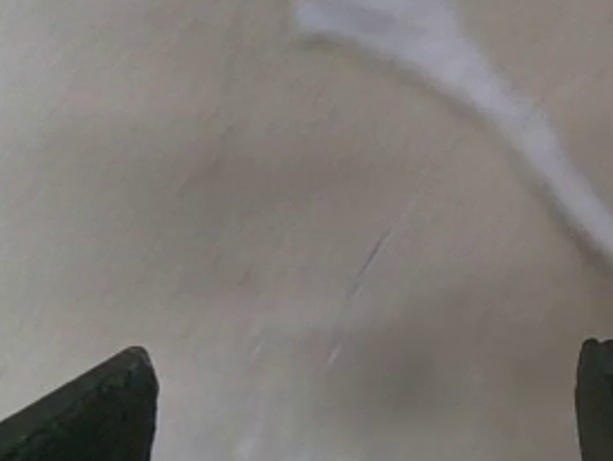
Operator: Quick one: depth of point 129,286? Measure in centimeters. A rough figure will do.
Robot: 19
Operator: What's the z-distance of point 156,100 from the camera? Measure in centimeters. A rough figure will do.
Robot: 18
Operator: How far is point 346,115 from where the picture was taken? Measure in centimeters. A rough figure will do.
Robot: 19
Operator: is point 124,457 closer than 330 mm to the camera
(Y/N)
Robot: Y
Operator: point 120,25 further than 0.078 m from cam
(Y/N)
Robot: Y
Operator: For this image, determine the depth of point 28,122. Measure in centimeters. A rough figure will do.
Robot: 18
